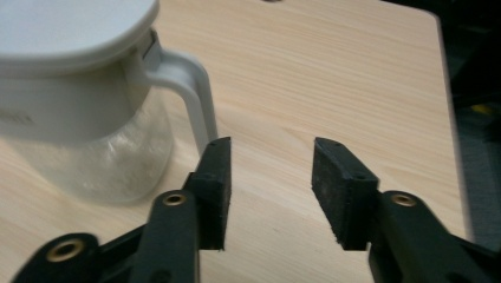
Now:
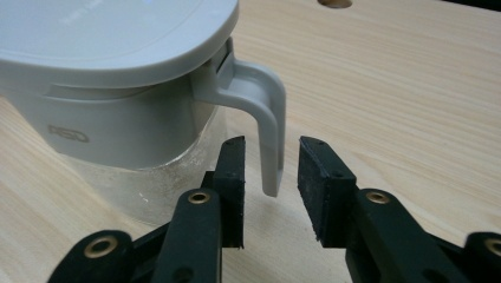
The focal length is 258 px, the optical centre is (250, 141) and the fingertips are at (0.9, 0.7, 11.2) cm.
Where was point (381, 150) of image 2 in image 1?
[307, 124]
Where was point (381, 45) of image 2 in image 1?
[310, 34]
